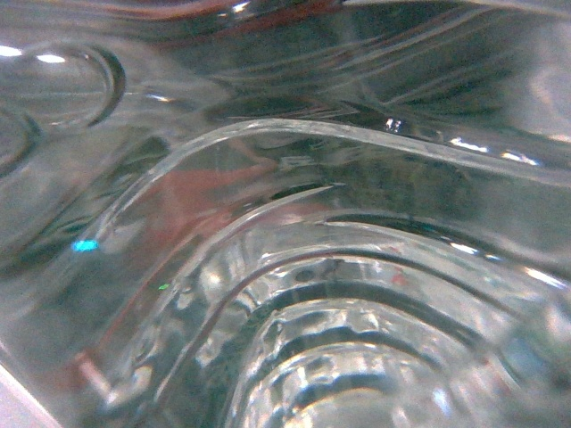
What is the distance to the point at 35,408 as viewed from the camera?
0.518 ft
